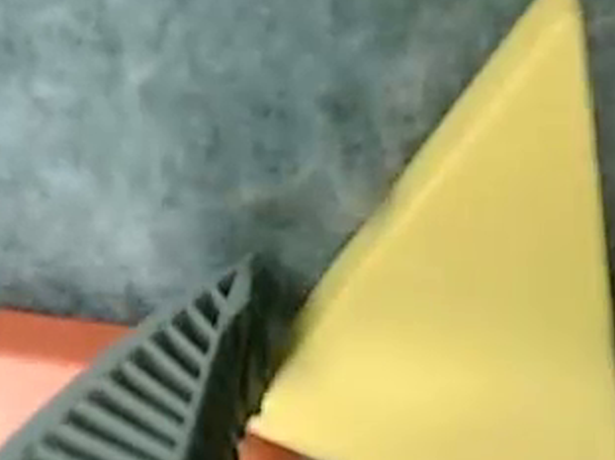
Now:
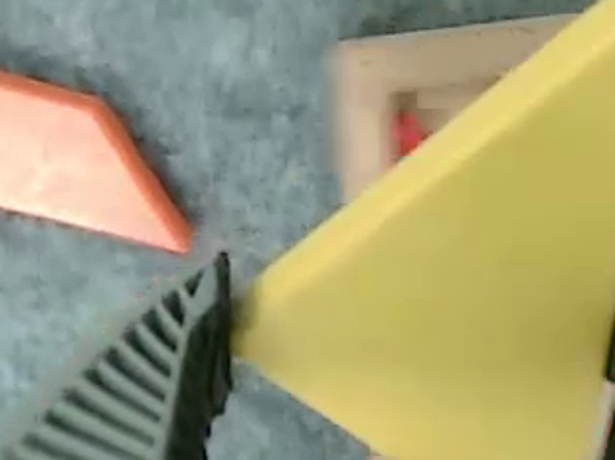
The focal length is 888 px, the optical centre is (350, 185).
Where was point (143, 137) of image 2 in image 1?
hidden
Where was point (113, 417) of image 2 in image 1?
on the gripper
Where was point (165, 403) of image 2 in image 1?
on the gripper
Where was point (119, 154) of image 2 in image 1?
hidden
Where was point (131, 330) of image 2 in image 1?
on the gripper
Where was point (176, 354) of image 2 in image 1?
on the gripper
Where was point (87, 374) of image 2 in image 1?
on the gripper
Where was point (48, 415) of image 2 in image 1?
on the gripper
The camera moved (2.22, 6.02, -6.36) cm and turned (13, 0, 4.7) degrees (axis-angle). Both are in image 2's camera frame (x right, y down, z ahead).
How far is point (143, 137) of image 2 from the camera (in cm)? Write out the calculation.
Same point in image 1: hidden, so can't triangulate
Estimated depth ≈ 17.6 cm
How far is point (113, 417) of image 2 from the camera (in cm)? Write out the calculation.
Same point in image 1: it moves with the camera, so can't triangulate
Estimated depth ≈ 9.4 cm
